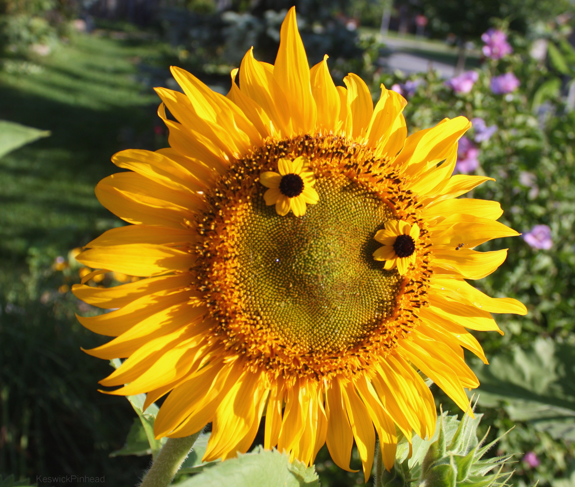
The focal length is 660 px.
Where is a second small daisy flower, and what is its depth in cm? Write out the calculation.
Pixel: (290, 186)
Edge pixels: (287, 159), (294, 214)
Size in the image = √((294 - 287)² + (214 - 159)²) = 55 px
Actual size ≈ 3.6 cm
Depth = focal length · actual size / size in the image = 660 · 3.6 / 55 = 43.2 cm
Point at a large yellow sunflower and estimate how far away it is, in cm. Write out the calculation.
Pixel: (294, 263)
Edge pixels: (115, 163), (484, 360)
Size in the image = √((484 - 115)² + (360 - 163)²) = 418 px
Actual size ≈ 28.3 cm
Depth = focal length · actual size / size in the image = 660 · 28.3 / 418 = 44.7 cm
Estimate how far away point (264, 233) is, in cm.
44.3
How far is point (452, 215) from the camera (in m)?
0.476
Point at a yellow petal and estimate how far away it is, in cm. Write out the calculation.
Pixel: (295, 76)
Edge pixels: (289, 9), (304, 132)
Size in the image = √((304 - 289)² + (132 - 9)²) = 124 px
Actual size ≈ 8.3 cm
Depth = focal length · actual size / size in the image = 660 · 8.3 / 124 = 44.2 cm
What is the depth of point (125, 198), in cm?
43.7
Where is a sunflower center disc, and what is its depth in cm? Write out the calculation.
Pixel: (317, 268)
Edge pixels: (298, 347), (339, 178)
Size in the image = √((339 - 298)² + (347 - 178)²) = 174 px
Actual size ≈ 11.7 cm
Depth = focal length · actual size / size in the image = 660 · 11.7 / 174 = 44.4 cm
